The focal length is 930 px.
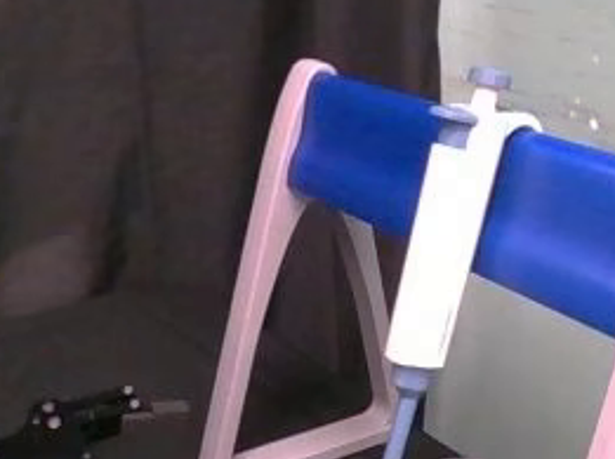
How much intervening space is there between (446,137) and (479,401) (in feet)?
2.434

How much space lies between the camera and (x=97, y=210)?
0.889m

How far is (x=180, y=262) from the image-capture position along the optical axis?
37.25 inches

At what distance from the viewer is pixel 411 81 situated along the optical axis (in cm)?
95.6

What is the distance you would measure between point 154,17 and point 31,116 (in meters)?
0.138

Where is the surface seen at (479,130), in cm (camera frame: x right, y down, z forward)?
(7.5, -4.2, 40.3)

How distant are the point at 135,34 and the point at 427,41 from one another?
29.1 cm

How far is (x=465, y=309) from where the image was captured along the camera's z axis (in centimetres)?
107.7

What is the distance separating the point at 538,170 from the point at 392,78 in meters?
0.571

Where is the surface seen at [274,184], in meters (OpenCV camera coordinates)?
(-0.019, -0.026, 0.559)

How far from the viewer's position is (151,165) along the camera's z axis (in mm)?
903

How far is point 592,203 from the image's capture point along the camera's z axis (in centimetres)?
37.9

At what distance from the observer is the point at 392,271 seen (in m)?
1.040

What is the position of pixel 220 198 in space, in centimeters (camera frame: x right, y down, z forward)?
(-8.4, -2.9, 93.1)

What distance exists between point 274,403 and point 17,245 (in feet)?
0.979

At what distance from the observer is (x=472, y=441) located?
1122mm

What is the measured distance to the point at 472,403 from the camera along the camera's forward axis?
1.104m

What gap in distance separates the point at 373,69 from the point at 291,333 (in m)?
0.300
